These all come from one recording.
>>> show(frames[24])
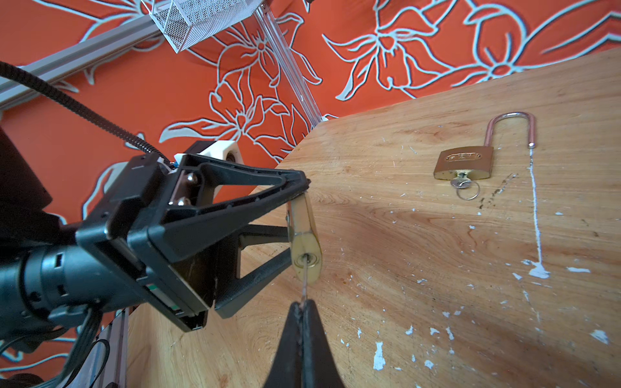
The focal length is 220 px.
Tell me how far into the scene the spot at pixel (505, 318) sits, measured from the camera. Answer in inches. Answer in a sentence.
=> The spot at pixel (505, 318) is at a depth of 6.3 inches.
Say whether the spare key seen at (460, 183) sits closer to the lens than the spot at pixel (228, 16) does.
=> yes
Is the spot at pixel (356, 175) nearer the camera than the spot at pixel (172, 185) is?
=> no
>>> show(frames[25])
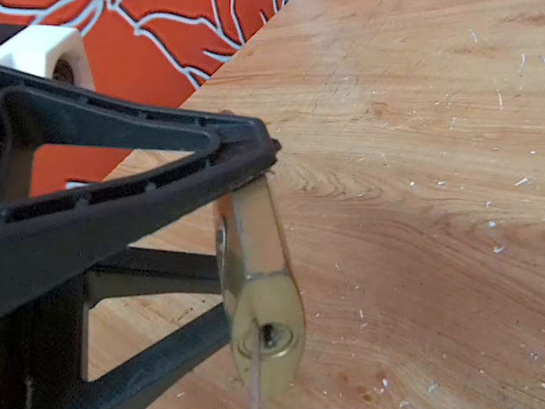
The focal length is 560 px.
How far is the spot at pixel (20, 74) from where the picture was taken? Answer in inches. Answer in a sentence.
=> Looking through the camera, the spot at pixel (20, 74) is about 5.5 inches away.
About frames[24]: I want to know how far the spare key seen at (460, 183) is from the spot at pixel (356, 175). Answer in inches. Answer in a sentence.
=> The 3D distance between the spare key seen at (460, 183) and the spot at pixel (356, 175) comes to 6.6 inches.
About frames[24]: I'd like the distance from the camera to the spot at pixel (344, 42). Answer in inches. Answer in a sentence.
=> The distance from the camera to the spot at pixel (344, 42) is 22.4 inches.
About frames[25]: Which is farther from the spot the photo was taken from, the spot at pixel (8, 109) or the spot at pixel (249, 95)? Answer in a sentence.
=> As for the spot at pixel (8, 109) and the spot at pixel (249, 95), the farther away is the spot at pixel (249, 95).
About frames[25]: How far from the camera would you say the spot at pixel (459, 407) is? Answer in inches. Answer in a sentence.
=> Looking through the camera, the spot at pixel (459, 407) is about 9.5 inches away.
